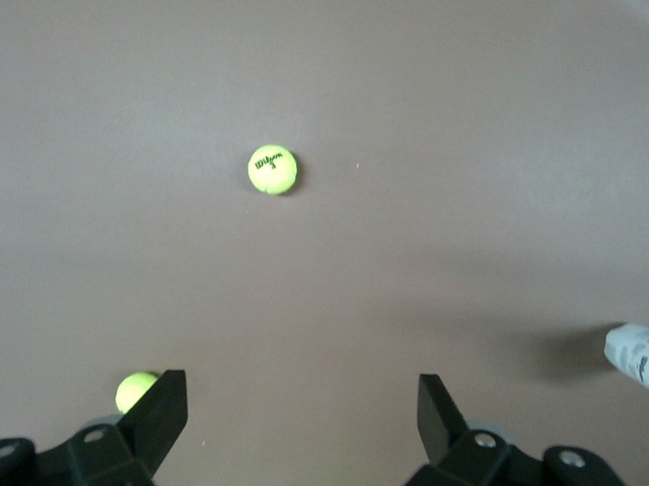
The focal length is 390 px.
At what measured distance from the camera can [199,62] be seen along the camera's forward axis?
0.580 metres

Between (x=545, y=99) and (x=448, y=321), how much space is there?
1.156ft

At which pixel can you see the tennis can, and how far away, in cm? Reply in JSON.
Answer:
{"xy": [631, 352], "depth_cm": 53.5}

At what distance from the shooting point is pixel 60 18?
1.918 feet

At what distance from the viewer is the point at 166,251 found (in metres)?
0.622

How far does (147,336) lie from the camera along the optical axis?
0.644m

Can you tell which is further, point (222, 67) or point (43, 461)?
point (222, 67)

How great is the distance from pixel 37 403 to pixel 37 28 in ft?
2.000

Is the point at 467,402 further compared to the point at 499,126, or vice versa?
the point at 467,402

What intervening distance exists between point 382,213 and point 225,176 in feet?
0.806

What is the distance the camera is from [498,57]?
553mm

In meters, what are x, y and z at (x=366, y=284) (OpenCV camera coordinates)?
(0.060, 0.057, 0.608)

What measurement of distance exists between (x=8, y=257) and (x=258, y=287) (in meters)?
0.418

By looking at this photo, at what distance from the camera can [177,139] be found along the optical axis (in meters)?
0.598

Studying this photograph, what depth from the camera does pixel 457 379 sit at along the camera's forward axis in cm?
61.9

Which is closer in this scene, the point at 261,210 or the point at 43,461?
the point at 43,461

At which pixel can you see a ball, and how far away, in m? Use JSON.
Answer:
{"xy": [274, 168], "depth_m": 0.534}

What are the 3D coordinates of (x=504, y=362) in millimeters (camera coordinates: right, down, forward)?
(276, 181, 611)

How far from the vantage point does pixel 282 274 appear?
24.22 inches
